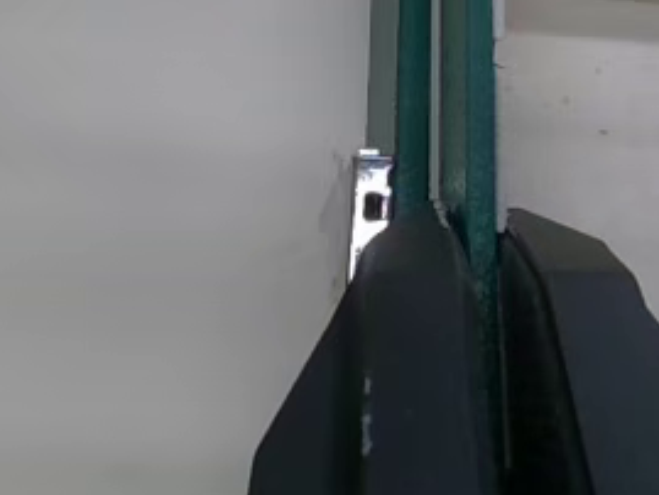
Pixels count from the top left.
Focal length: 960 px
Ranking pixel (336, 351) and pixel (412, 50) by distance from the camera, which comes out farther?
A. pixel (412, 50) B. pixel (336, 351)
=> A
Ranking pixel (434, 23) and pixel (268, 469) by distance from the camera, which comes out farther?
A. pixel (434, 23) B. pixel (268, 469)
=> A
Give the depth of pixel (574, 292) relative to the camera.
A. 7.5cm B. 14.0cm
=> A
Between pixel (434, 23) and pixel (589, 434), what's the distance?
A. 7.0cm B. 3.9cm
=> A
